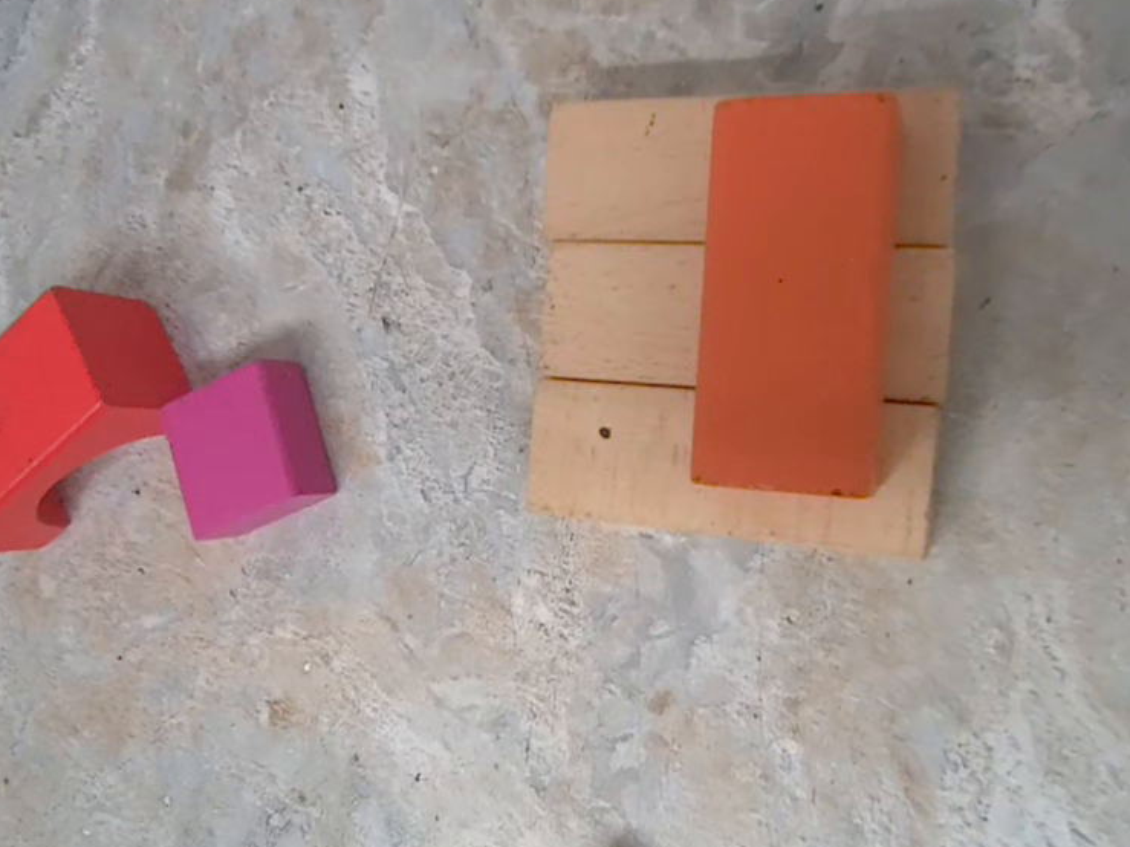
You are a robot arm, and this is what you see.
Q: If a gradient fades the image to black at its top edge, which of the magenta cube at [246, 444] or the orange rectangle would be dimmed more?
A: The orange rectangle.
Q: Placing a thin print of this photo face down on a lightbox and looking down through the paper, which side would the orange rectangle appear on: left or right?
A: Left.
Q: If the photo were a map with north at the top, would the magenta cube at [246, 444] be south of the orange rectangle?
A: Yes.
Q: If the orange rectangle and the magenta cube at [246, 444] were packed in a box in reverse order from how the photo shows them, which side would the orange rectangle be on, left or right?
A: Left.
Q: With x counting up from the image's left edge, would assigning the magenta cube at [246, 444]'s x to the red arch by mistake give an x that is too large or too small?
A: Too large.
